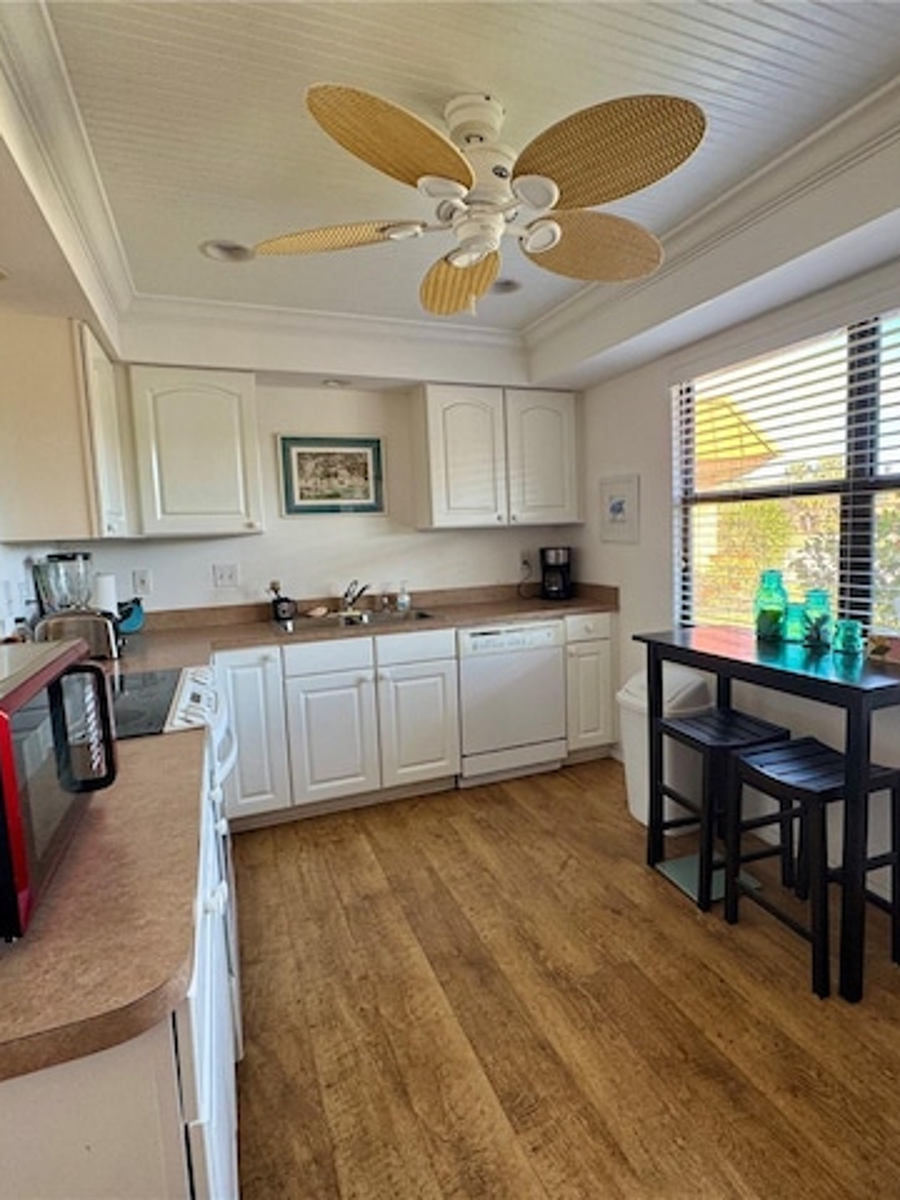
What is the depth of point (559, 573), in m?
3.791
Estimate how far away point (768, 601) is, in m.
2.381
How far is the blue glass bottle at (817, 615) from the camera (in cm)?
224.6
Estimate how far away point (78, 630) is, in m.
2.291
